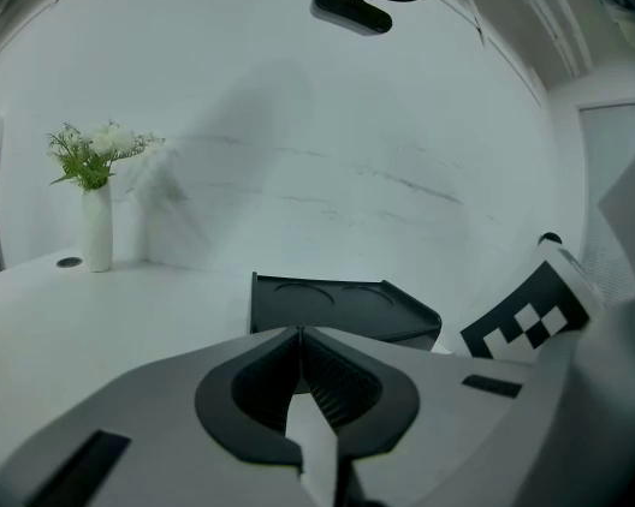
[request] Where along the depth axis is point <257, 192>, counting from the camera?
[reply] About 34.2 cm.
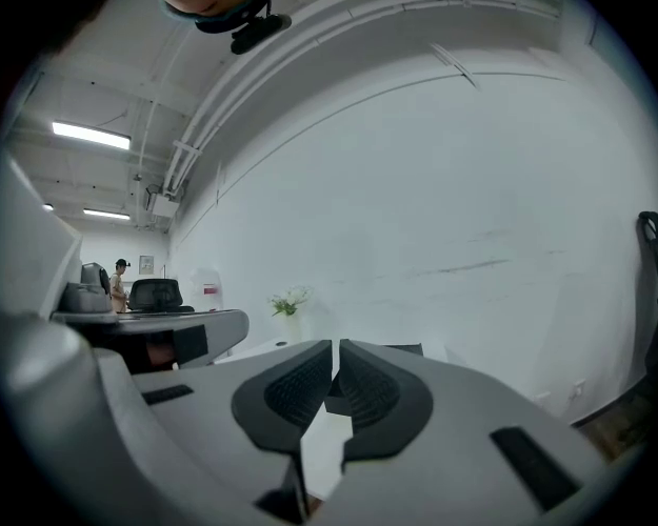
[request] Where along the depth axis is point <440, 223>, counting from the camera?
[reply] About 50.3 cm.
